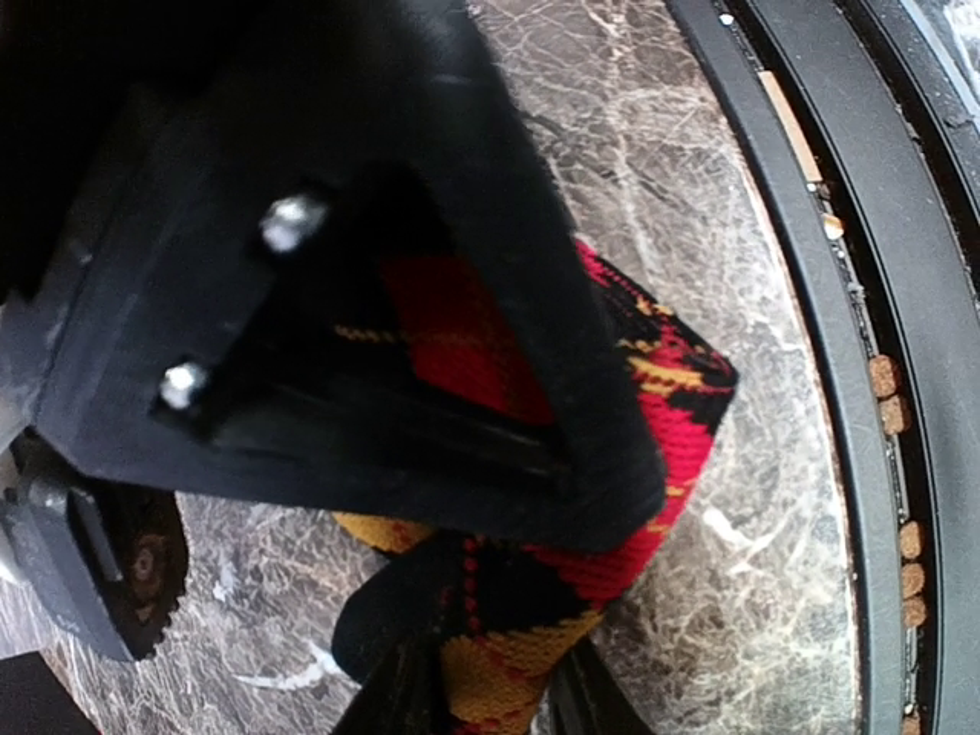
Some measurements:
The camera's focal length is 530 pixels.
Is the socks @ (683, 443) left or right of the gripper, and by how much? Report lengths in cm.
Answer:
Right: 2.7 cm.
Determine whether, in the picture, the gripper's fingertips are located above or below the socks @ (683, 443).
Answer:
Below.
